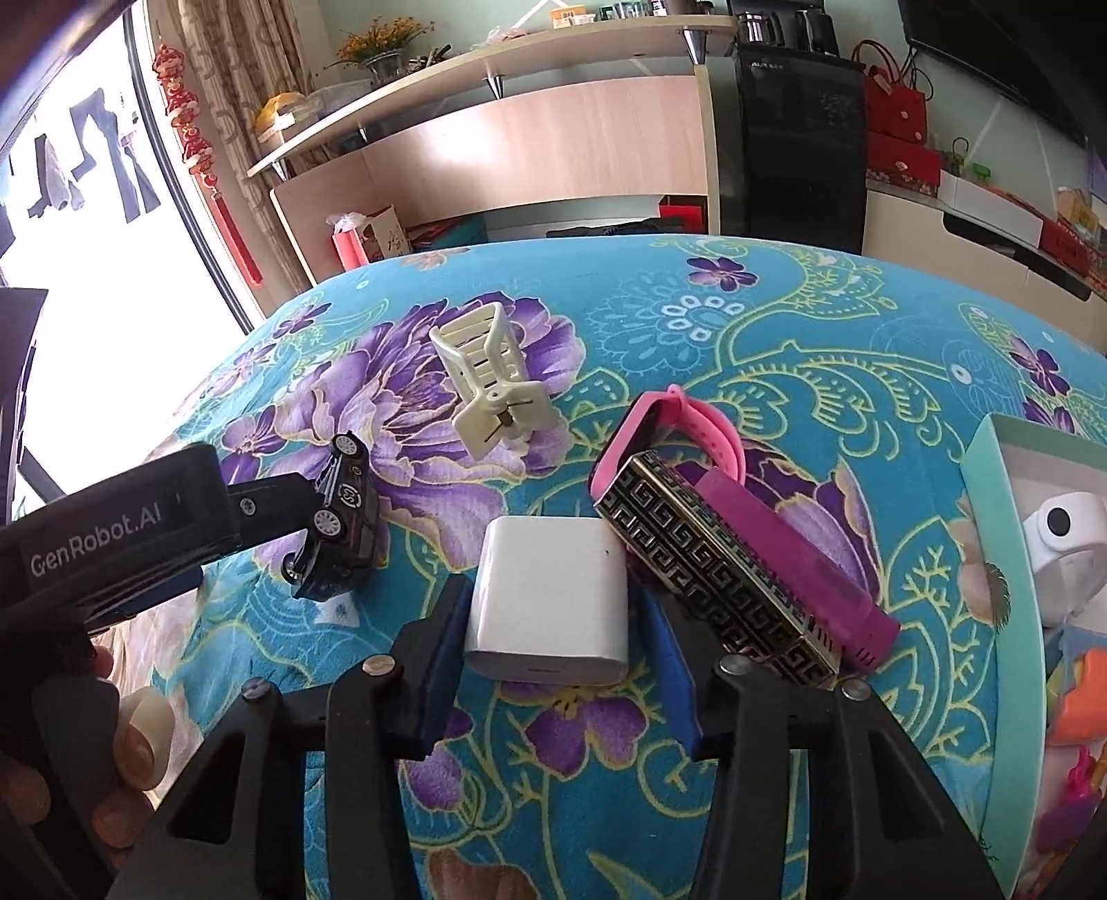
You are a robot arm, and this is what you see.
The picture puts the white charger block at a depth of 97mm.
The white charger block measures 39mm across.
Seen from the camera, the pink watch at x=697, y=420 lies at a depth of 144mm.
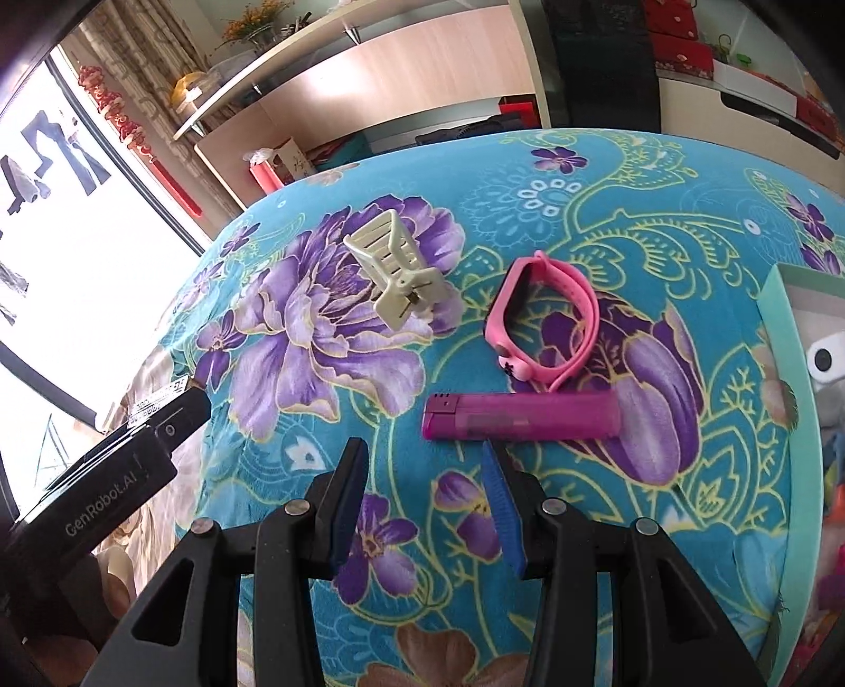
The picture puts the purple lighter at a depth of 112mm.
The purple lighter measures 18mm across.
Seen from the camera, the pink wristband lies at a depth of 137mm.
